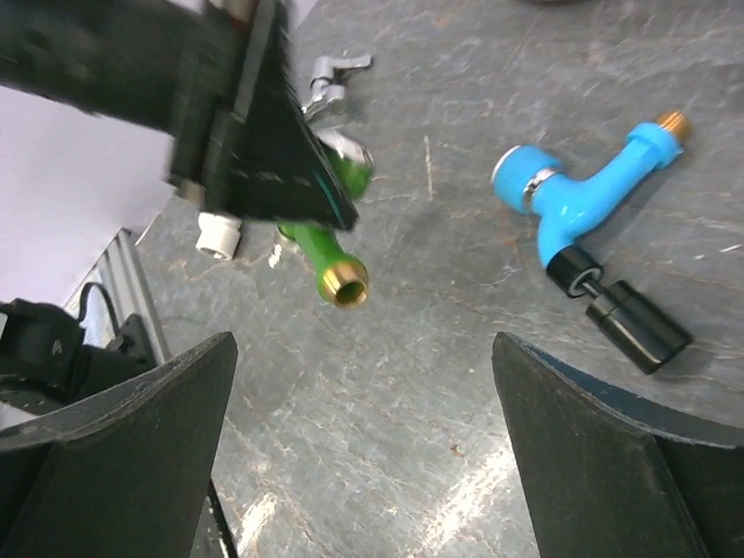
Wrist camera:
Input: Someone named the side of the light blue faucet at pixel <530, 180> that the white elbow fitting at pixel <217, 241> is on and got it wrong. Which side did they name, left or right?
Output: right
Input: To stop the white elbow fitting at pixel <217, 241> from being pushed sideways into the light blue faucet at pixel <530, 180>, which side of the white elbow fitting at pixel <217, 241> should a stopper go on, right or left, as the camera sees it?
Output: right
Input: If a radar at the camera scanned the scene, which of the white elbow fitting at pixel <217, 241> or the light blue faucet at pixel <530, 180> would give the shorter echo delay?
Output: the light blue faucet
